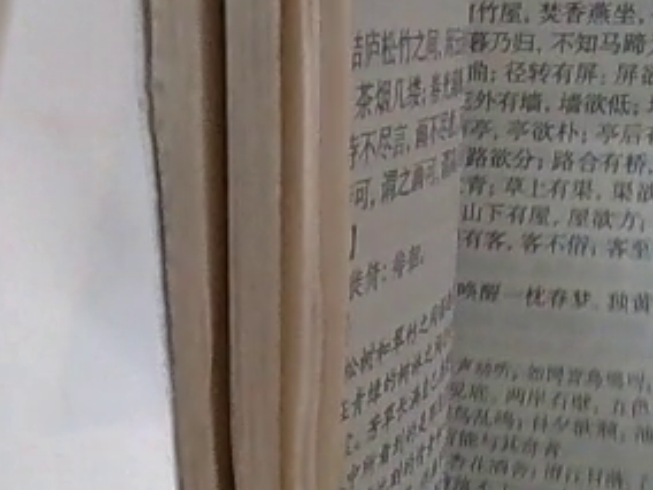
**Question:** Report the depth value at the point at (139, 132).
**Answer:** 334 mm

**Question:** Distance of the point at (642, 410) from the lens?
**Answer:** 169 mm

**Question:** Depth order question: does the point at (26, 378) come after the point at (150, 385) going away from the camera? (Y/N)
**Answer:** Y

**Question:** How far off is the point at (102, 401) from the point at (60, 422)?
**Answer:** 36 mm

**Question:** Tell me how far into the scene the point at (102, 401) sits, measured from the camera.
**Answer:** 355 mm

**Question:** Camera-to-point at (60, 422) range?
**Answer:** 378 mm

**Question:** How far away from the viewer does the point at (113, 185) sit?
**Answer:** 348 mm

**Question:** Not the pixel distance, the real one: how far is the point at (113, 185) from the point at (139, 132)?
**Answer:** 26 mm

